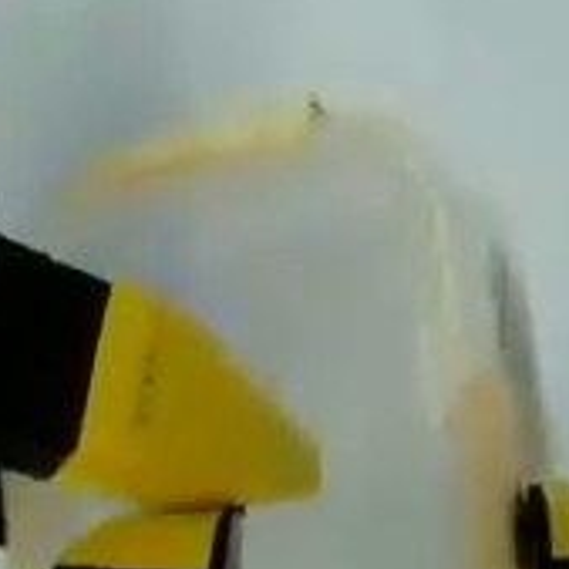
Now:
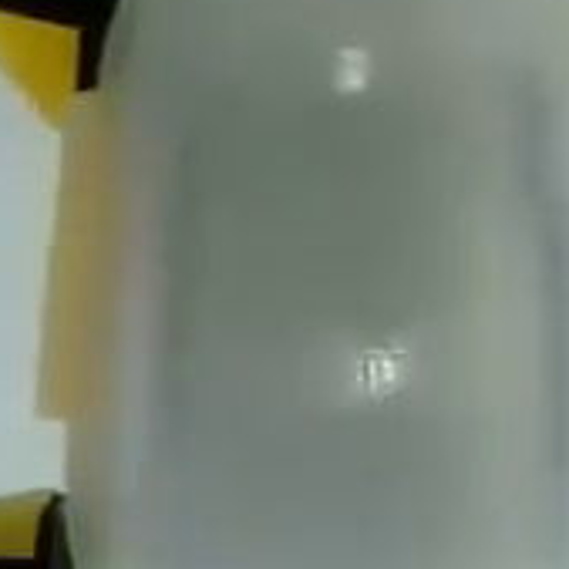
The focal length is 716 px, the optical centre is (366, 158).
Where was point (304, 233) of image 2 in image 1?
hidden
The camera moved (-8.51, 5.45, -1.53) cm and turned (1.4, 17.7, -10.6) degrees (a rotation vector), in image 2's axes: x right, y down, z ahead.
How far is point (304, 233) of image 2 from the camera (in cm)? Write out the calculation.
Same point in image 1: hidden, so can't triangulate
Estimated depth: about 16.6 cm
